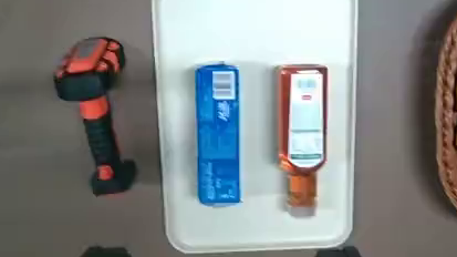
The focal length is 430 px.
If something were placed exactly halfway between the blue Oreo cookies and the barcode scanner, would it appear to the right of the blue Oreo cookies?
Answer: no
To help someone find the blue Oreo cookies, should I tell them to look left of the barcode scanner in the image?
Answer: no
